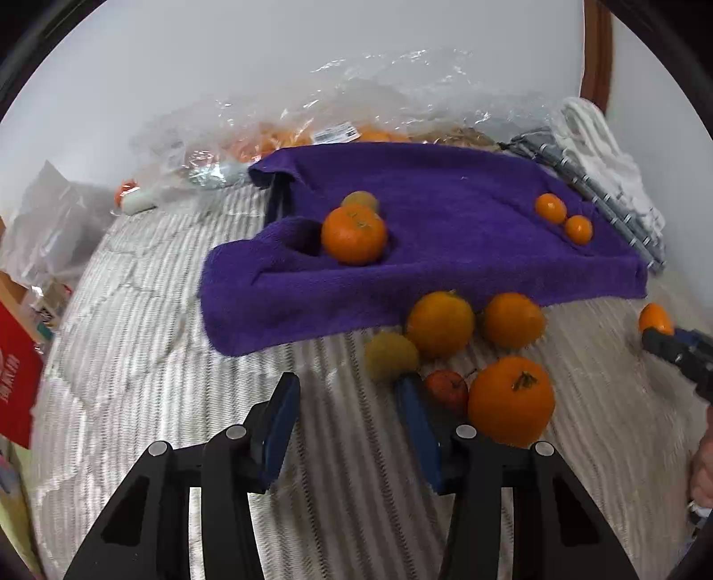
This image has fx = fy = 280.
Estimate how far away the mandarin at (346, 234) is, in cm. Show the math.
Real size ≈ 4.0 cm
Edges: (321, 234), (387, 234)
Size in pixels = 387 - 321 = 66 px
Distance from the camera = focal length × real size / size in pixels = 280 × 4.0 / 66 = 17.0 cm
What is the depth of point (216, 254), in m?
0.124
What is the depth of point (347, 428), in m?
0.116
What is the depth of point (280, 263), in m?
0.128
